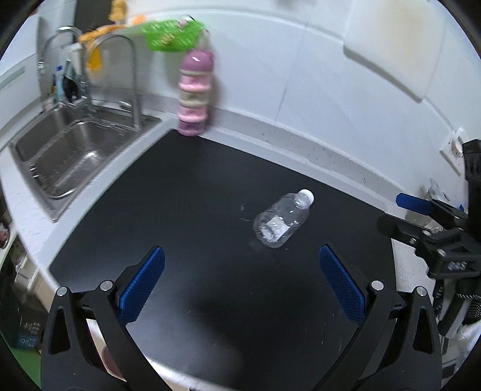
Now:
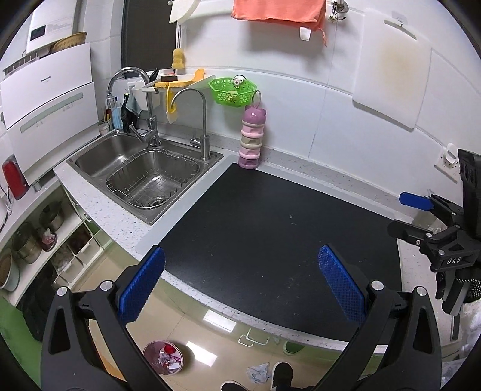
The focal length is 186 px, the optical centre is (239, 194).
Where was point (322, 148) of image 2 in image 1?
[295, 109]
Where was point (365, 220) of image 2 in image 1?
[352, 211]
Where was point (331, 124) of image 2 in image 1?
[310, 77]
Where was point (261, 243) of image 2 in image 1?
[191, 253]
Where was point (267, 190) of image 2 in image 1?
[212, 166]
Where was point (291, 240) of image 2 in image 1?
[240, 247]
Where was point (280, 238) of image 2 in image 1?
[222, 244]
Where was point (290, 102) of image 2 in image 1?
[251, 45]
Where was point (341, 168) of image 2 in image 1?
[320, 138]
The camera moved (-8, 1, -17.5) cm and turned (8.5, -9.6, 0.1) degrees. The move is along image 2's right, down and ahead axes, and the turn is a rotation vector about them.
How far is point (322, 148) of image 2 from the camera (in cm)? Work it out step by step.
In image 1: (295, 109)
Lens distortion: too large to triangulate
Estimated depth ≈ 58.5 cm
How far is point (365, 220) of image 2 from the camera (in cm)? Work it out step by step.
In image 1: (352, 211)
Lens distortion: too large to triangulate
Estimated depth ≈ 50.4 cm
